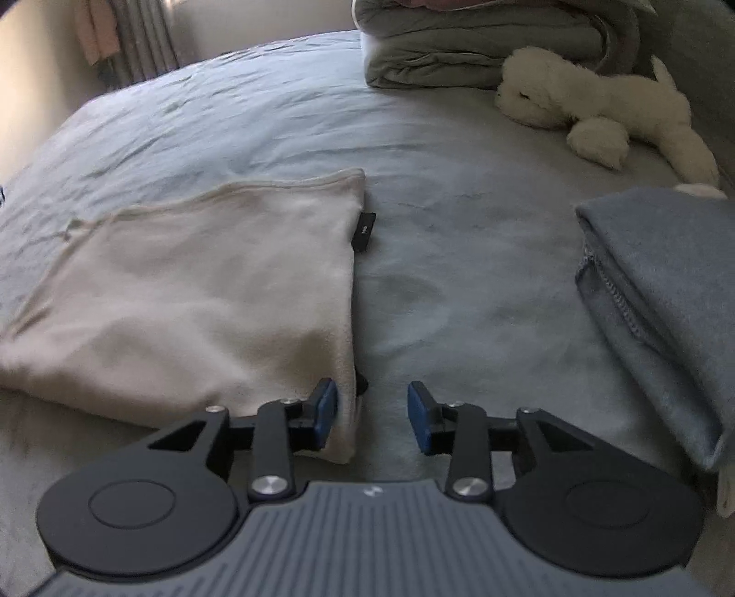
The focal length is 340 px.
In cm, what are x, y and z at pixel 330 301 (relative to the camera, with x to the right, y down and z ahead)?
(-2.1, -0.1, 18.7)

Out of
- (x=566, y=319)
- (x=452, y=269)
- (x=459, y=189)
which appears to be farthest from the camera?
(x=459, y=189)

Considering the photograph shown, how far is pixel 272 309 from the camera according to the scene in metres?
0.193

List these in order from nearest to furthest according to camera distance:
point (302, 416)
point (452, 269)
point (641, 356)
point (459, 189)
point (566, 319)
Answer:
point (302, 416) < point (641, 356) < point (566, 319) < point (452, 269) < point (459, 189)

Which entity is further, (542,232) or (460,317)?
(542,232)

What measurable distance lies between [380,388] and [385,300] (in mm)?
60

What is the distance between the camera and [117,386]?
0.509ft

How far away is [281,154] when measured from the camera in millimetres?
343

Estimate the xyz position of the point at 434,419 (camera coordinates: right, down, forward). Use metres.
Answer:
(0.019, 0.034, 0.095)

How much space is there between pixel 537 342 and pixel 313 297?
134 mm

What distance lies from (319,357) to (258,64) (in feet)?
3.014

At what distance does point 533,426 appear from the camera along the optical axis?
75 mm

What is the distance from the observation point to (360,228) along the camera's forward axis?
0.798ft

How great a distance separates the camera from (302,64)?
648 millimetres

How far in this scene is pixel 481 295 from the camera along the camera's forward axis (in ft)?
0.687

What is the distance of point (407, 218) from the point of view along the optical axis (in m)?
0.258

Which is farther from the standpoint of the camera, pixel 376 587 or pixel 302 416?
pixel 302 416

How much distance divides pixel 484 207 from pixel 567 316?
0.114m

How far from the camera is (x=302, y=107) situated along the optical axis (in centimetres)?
43.2

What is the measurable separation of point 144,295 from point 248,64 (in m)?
0.882

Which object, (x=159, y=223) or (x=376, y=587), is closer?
(x=376, y=587)

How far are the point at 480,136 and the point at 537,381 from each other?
281mm

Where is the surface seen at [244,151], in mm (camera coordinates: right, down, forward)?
(-151, -184, 361)
